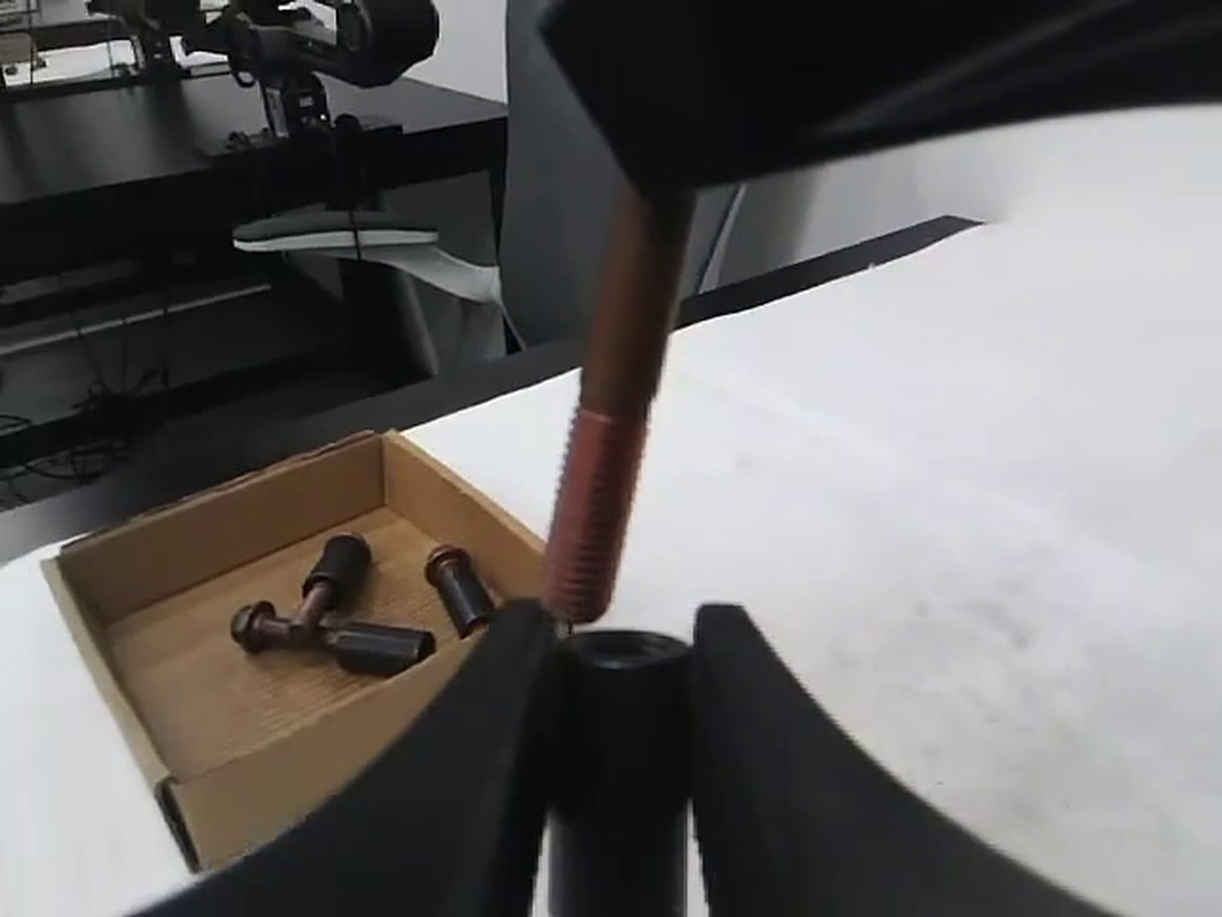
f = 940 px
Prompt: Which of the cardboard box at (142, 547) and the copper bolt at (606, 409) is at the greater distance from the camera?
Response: It would be the cardboard box.

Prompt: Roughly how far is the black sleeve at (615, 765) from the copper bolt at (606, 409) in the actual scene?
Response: Approximately 4.2 cm.

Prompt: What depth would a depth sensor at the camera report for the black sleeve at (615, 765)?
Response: About 11.0 cm from the camera.

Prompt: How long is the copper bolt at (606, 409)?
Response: Around 4.9 cm, longest side.

